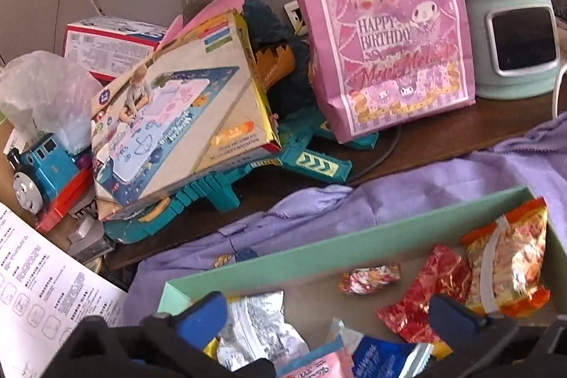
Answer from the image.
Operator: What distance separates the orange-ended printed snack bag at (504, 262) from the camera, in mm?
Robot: 189 millimetres
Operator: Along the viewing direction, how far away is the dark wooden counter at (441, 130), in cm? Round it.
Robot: 39 centimetres
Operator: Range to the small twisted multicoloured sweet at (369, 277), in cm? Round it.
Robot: 29 centimetres
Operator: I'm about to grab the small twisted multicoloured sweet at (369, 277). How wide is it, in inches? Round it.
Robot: 1 inch
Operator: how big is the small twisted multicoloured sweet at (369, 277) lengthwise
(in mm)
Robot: 59 millimetres
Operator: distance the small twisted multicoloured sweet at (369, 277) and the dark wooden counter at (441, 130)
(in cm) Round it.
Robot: 23 centimetres
